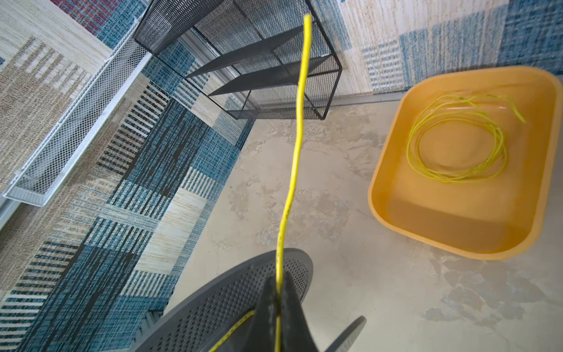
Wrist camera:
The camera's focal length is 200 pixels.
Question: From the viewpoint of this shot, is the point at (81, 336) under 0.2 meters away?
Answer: No.

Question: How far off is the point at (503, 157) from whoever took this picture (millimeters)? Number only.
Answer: 275

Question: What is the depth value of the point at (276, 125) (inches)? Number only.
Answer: 24.9

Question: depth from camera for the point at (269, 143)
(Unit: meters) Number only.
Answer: 0.613

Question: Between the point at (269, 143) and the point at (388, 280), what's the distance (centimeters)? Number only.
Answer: 44.0

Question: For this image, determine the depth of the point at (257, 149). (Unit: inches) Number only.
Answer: 25.1

